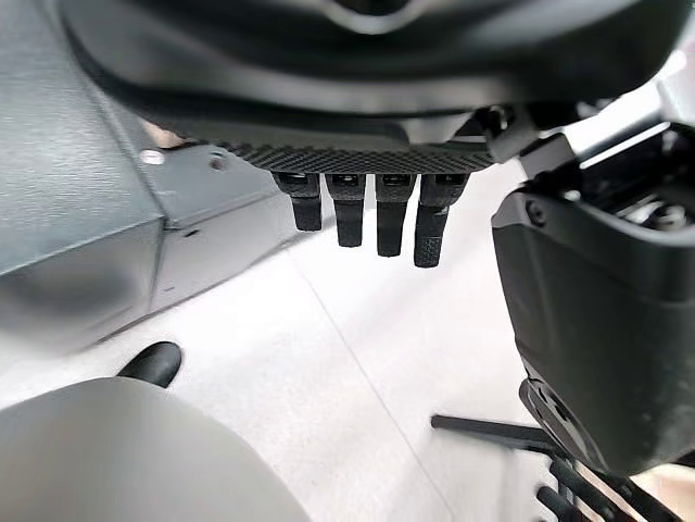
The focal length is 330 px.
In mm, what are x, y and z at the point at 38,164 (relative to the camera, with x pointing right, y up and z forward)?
(-172, 57, 173)

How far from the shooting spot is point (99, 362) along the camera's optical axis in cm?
48.7

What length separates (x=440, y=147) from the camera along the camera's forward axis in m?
0.072

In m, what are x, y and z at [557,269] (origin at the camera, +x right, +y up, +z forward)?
(0.036, 0.000, 0.060)

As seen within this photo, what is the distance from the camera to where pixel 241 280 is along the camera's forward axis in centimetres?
61.7

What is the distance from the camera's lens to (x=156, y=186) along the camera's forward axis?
204 mm

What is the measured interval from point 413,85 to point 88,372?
2.025 feet

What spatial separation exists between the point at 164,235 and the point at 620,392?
0.255 metres

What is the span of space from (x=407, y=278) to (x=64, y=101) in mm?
732

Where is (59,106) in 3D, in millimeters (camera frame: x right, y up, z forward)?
(-172, 94, 185)

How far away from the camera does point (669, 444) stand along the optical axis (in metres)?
0.061

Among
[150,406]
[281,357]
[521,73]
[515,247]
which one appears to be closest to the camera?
[521,73]

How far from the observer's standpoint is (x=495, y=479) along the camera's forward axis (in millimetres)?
831

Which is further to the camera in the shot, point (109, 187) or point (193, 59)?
point (109, 187)

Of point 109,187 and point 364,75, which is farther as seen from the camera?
point 109,187

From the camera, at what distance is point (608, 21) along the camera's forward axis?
0.040m

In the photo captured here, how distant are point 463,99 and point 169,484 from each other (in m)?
0.173

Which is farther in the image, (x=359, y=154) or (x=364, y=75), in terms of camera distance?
(x=359, y=154)

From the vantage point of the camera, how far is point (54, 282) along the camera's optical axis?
20.8 centimetres

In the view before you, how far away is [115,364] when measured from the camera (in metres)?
0.497

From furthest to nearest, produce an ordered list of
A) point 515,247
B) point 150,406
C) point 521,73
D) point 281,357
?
point 281,357
point 150,406
point 515,247
point 521,73

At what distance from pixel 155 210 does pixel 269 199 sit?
92 mm

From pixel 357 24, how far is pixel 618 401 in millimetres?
77
